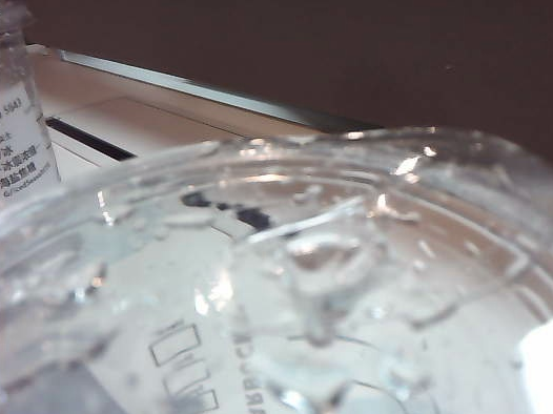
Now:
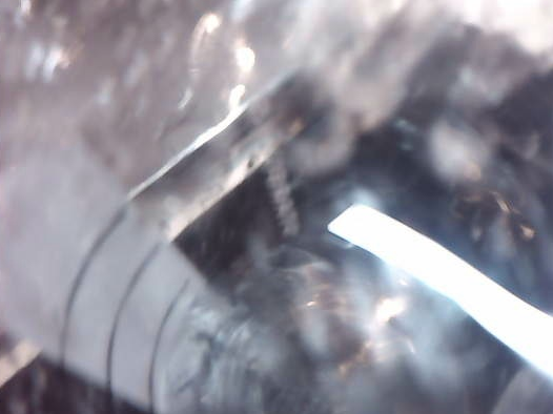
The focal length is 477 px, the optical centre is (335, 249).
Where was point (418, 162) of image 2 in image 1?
out of view
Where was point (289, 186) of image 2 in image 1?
out of view
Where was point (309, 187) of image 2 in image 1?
out of view
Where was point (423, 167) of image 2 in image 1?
out of view
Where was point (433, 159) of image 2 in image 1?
out of view
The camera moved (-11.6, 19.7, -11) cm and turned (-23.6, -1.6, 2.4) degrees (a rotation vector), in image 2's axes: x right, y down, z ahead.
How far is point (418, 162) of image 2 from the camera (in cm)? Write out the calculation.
Match in image 1: out of view, so can't triangulate
Depth ≈ 17.7 cm
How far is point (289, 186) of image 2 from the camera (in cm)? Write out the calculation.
Match in image 1: out of view, so can't triangulate
Depth ≈ 17.6 cm
